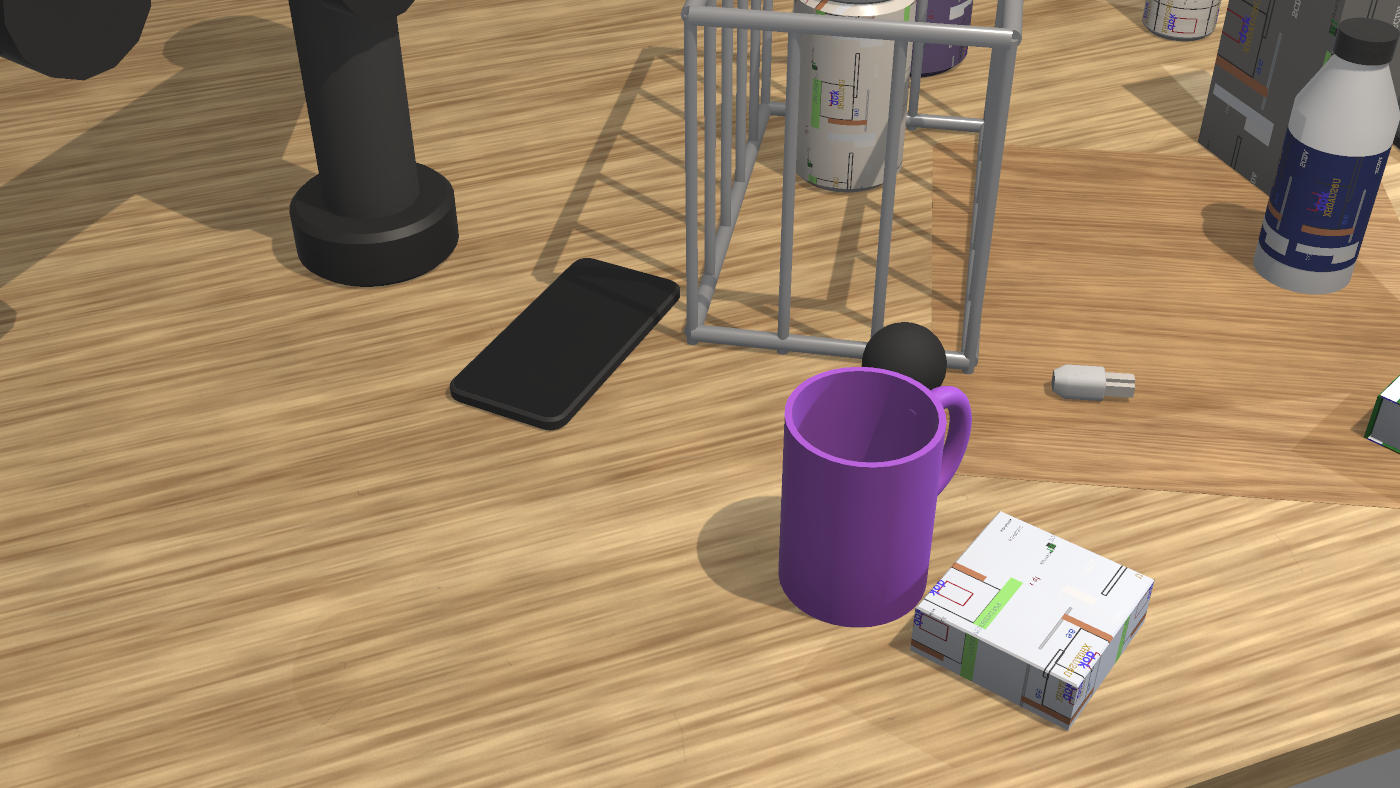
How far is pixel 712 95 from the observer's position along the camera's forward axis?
0.792 m

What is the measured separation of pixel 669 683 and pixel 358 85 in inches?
14.75

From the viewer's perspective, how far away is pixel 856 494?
614 mm

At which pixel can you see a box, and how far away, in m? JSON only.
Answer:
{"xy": [1031, 618], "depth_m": 0.627}

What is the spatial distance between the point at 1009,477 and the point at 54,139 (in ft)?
2.198

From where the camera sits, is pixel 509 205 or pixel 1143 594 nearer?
pixel 1143 594

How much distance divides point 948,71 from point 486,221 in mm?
367

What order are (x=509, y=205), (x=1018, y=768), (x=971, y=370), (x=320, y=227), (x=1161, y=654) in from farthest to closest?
1. (x=509, y=205)
2. (x=320, y=227)
3. (x=971, y=370)
4. (x=1161, y=654)
5. (x=1018, y=768)

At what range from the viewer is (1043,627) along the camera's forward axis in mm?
623

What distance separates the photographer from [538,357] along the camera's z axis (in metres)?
0.803

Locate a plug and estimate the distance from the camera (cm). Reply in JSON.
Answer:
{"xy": [1091, 383], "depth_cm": 77.6}

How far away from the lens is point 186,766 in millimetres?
602

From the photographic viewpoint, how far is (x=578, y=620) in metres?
0.664

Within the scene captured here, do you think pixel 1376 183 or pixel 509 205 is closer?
pixel 1376 183

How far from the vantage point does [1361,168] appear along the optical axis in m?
0.813

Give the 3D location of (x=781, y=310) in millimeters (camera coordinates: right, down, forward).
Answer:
(43, -44, 801)

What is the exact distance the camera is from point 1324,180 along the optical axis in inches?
32.29

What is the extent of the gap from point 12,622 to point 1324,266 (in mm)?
693

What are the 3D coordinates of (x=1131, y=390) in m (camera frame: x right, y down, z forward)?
(0.219, -0.002, 0.778)
